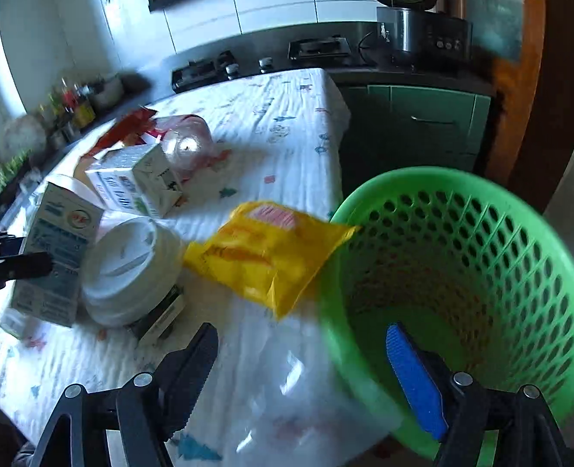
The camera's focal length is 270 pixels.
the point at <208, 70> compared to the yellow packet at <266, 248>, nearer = The yellow packet at <266, 248>
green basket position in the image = <517, 265>
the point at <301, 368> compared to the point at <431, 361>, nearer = The point at <431, 361>
